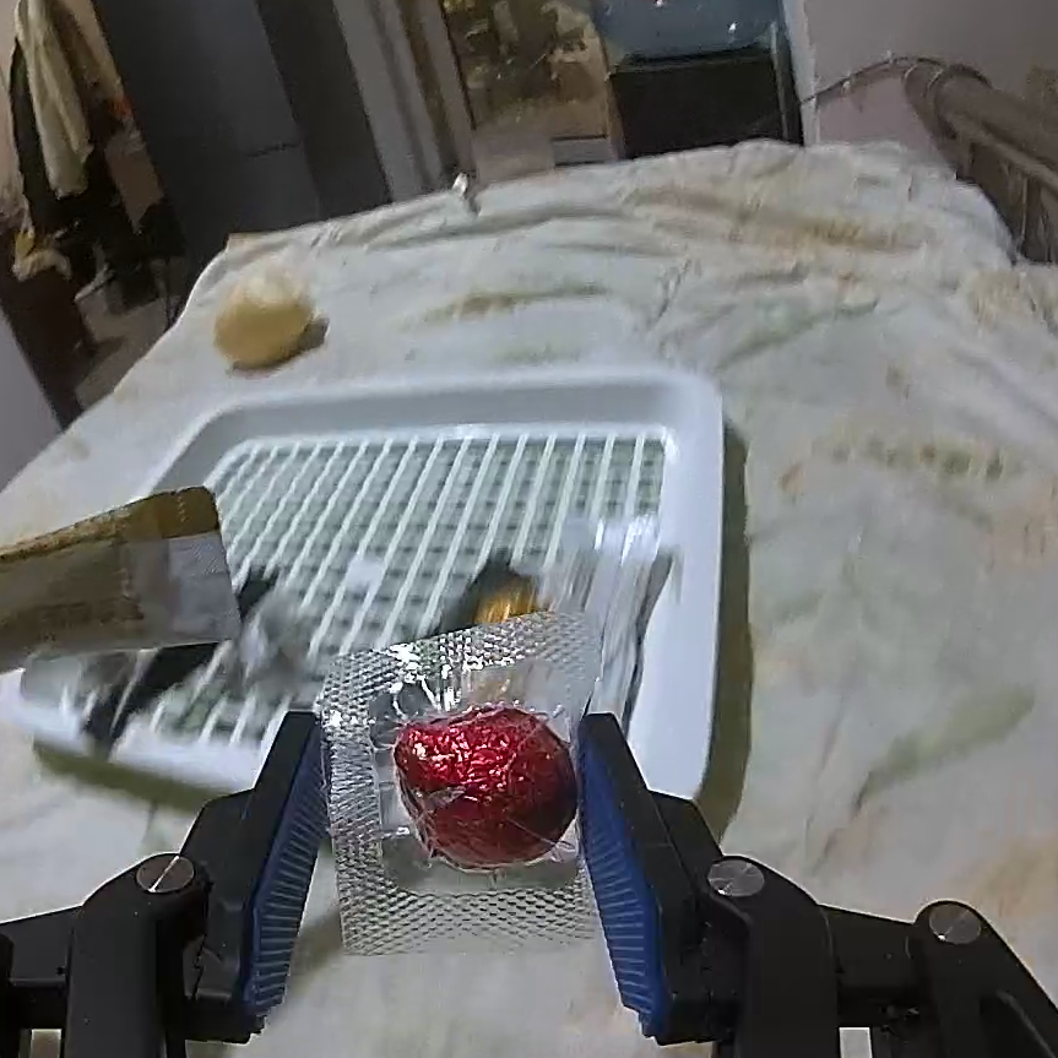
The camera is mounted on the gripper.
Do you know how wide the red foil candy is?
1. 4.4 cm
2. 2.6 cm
2
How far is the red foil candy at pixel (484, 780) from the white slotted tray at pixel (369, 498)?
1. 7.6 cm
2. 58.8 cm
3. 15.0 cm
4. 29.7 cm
4
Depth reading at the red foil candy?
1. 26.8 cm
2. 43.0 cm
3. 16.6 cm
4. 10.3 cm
4
